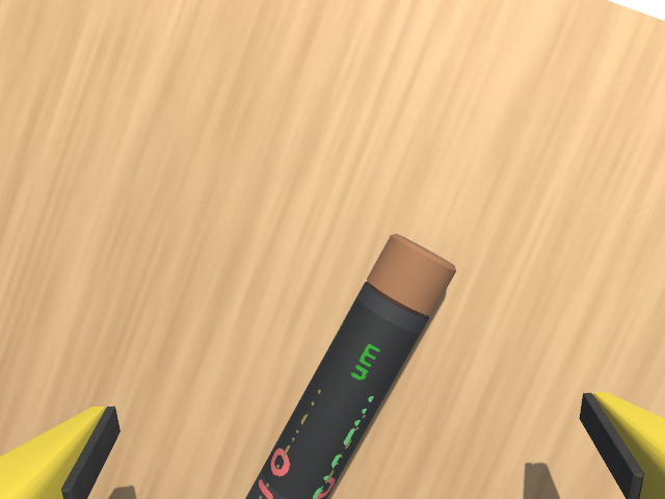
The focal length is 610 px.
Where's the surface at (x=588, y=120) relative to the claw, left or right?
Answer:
Right.
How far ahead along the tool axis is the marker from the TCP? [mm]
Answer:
17 millimeters.
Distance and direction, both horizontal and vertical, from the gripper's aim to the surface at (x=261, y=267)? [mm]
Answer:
Left: 23 millimeters; up: 14 millimeters.
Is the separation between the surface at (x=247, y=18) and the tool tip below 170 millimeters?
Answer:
Yes.
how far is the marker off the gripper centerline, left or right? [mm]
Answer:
Right: 2 millimeters.
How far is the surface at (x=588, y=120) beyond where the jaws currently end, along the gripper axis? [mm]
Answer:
49 millimeters.
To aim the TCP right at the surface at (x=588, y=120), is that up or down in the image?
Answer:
Up.
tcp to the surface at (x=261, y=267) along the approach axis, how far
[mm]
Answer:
44 millimeters.
